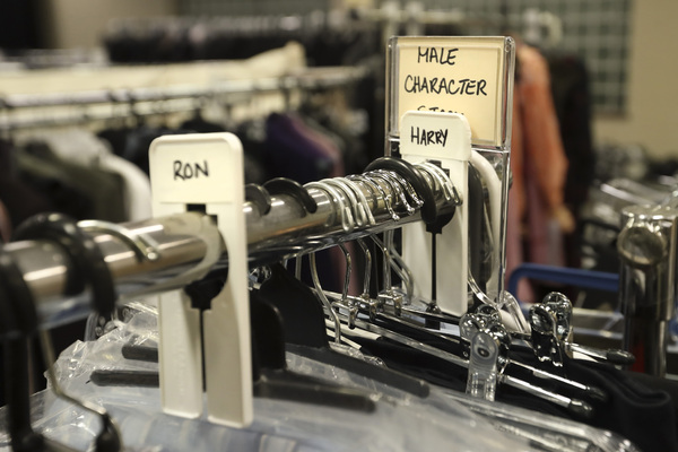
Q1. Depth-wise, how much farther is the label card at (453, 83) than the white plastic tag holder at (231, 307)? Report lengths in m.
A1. 0.162m

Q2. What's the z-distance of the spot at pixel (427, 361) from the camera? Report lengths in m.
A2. 0.719m

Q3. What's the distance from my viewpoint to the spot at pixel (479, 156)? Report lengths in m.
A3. 0.735m

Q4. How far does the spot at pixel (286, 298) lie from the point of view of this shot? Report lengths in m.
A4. 0.669m

